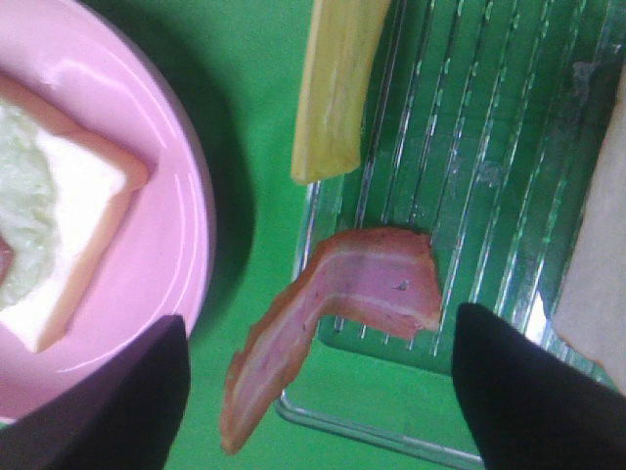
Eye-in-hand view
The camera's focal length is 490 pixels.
**Question:** Check the distance from my fingertips to the pink plate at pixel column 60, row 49. [cm]
**Answer:** 19.0

